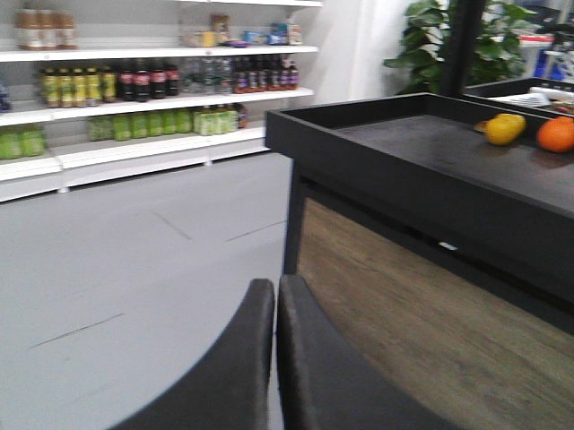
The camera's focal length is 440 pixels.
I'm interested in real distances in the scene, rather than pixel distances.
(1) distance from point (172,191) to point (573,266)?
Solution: around 210.8 centimetres
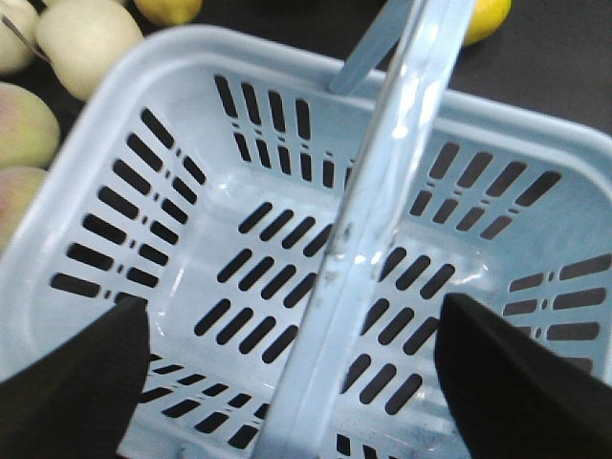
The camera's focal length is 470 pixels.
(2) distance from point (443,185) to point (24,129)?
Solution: around 30.8 centimetres
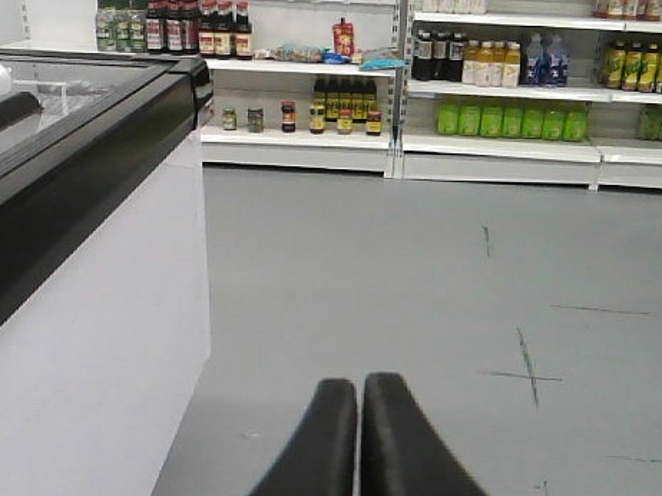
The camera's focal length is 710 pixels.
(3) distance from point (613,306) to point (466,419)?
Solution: around 78.6 centimetres
